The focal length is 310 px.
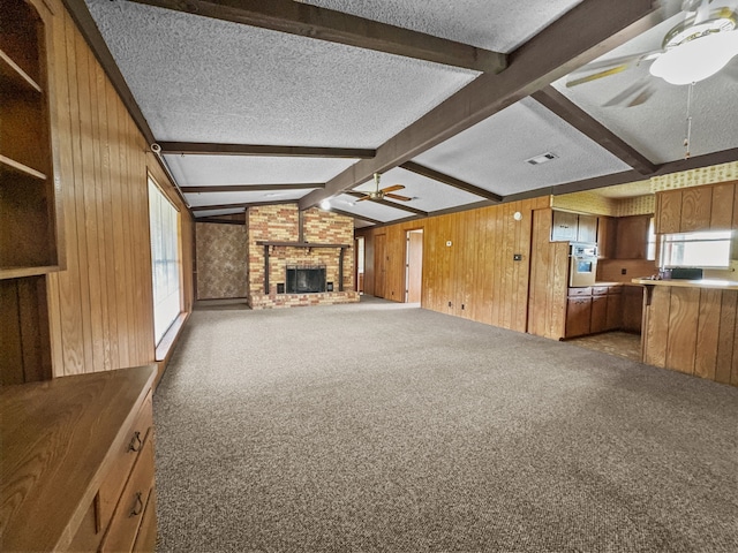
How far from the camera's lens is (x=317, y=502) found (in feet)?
4.97

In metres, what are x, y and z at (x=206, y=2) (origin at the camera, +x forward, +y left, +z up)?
(1.43, 0.75, 1.26)

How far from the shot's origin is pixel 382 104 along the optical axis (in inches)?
110

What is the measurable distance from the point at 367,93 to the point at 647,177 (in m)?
3.66

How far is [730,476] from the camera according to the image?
1746 millimetres

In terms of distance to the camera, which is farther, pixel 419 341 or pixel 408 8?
pixel 419 341

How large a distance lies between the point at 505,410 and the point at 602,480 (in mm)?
768

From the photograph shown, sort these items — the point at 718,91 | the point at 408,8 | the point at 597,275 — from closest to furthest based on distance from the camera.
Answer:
the point at 408,8, the point at 718,91, the point at 597,275

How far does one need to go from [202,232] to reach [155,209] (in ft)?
16.8

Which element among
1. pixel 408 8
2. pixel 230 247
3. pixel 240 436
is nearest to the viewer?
pixel 408 8

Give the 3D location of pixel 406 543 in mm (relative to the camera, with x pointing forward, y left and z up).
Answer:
(1315, -158, -1129)

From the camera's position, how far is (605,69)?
1.85 metres

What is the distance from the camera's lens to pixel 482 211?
6.04 m

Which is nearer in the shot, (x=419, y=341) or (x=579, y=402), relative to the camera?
(x=579, y=402)

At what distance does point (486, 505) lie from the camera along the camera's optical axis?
1515 millimetres

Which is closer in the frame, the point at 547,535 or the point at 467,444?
the point at 547,535

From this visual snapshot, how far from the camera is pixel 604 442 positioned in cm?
203

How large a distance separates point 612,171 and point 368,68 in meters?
3.66

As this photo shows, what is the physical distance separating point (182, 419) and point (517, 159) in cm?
455

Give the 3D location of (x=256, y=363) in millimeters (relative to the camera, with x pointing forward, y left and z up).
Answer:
(3439, 1243, -962)

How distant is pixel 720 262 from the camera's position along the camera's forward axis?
3719 mm

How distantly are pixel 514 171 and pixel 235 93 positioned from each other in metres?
3.75

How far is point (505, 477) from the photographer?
1700 millimetres
